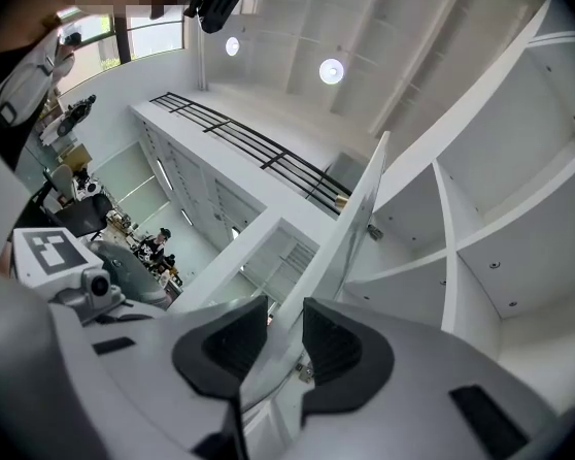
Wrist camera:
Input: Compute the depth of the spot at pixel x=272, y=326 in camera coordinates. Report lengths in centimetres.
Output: Looks like 11 centimetres.
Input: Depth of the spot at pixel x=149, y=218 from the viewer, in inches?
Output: Its depth is about 209 inches.
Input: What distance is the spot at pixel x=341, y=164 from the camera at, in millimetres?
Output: That's 3307 millimetres.
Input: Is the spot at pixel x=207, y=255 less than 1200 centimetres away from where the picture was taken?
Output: yep
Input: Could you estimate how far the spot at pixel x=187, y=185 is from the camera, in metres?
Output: It's about 3.55 metres away.
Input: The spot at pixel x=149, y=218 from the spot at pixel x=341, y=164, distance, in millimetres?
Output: Around 7409 millimetres.
